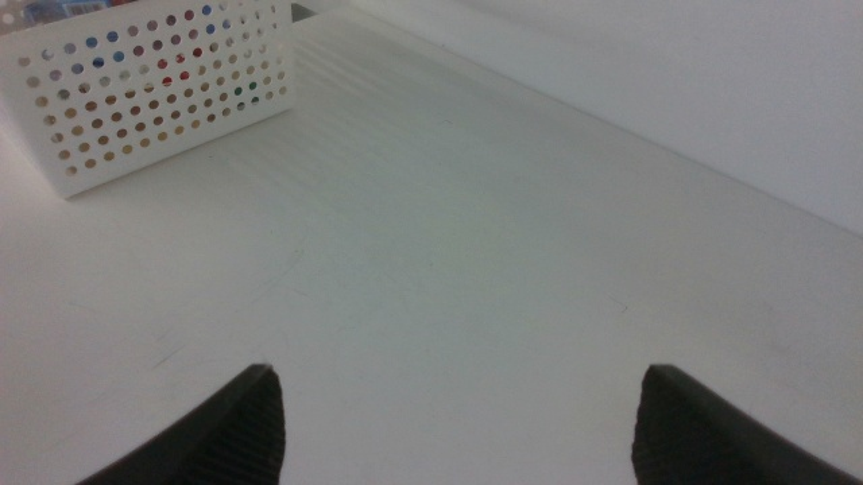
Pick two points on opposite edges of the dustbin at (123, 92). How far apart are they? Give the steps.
True size: about 24.5 cm
Edges: (16, 121), (290, 48)
Size in pixels = sqrt((290 - 16)^2 + (121 - 48)^2) = 284 px
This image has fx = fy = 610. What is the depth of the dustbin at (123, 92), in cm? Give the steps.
Depth = focal length * true size / size in pixels = 610 * 24.5 / 284 = 52.6 cm
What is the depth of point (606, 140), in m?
0.618
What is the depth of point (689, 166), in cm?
58.7
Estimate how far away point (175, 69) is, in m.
0.526
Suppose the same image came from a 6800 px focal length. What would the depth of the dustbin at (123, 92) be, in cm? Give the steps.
Depth = focal length * true size / size in pixels = 6800 * 24.5 / 284 = 586.6 cm
